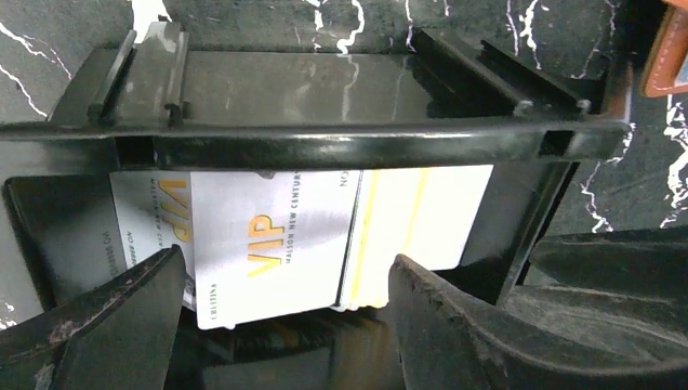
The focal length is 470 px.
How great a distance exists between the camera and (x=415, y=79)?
144 millimetres

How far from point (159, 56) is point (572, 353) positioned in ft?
0.365

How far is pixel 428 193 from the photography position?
17.4 cm

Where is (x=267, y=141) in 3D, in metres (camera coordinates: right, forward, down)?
(-0.015, 0.089, -0.010)

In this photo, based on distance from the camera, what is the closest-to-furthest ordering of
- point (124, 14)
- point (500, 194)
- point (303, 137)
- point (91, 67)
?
point (303, 137)
point (91, 67)
point (124, 14)
point (500, 194)

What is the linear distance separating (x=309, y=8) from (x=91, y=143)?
3.79 inches

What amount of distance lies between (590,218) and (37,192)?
0.241m

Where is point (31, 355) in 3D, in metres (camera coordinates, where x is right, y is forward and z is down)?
(-0.043, 0.059, 0.022)

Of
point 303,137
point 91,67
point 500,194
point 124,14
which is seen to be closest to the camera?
point 303,137

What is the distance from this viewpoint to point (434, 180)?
0.562 ft

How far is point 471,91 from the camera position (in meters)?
0.129

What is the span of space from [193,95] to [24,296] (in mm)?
64

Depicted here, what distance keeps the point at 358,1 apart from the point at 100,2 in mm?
83

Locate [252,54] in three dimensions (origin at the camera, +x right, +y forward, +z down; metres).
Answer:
(-0.030, 0.150, -0.046)

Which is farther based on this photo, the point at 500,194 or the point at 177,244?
the point at 500,194

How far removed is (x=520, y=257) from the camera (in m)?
0.183

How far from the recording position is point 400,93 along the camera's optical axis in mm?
130

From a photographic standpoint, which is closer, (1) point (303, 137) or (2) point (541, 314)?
(1) point (303, 137)

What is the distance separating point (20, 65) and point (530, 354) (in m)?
0.165

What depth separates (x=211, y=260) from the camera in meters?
0.148

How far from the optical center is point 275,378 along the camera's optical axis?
0.167 meters

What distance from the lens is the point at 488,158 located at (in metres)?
0.105

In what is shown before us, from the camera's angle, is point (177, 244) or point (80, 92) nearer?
point (80, 92)
